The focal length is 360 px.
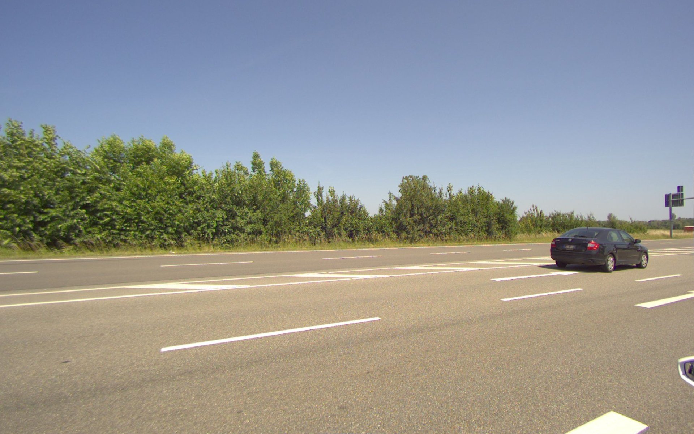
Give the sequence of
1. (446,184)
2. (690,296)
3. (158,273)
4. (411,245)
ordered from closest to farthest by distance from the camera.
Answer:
(690,296) < (158,273) < (411,245) < (446,184)

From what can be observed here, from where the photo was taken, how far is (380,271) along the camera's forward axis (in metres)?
10.5

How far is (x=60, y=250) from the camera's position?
50.2ft

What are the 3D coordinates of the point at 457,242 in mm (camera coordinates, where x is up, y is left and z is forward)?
(-1503, -7360, 24262)

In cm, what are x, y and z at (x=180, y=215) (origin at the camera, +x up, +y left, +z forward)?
(21, 862, 1810)

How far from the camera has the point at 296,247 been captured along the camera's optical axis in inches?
728

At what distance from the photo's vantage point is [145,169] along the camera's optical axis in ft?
58.5

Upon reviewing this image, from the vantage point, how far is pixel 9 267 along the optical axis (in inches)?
401

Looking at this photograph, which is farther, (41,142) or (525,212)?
(525,212)

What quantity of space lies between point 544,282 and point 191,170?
64.4 feet

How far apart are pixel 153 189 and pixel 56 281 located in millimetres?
10223

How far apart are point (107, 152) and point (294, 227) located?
10.3 metres

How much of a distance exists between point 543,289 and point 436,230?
20185mm

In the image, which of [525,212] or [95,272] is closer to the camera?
[95,272]

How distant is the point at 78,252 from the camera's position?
14472 mm

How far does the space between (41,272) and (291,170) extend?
17.0 meters

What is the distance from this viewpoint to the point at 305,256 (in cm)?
1417

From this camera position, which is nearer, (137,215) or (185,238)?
(137,215)

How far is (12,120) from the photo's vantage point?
1617cm

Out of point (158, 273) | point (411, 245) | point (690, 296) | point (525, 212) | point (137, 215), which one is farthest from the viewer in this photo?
point (525, 212)

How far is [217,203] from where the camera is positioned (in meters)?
20.2

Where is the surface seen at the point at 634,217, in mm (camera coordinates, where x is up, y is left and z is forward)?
(351, -40641, 50723)

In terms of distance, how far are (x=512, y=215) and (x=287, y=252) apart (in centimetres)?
2493
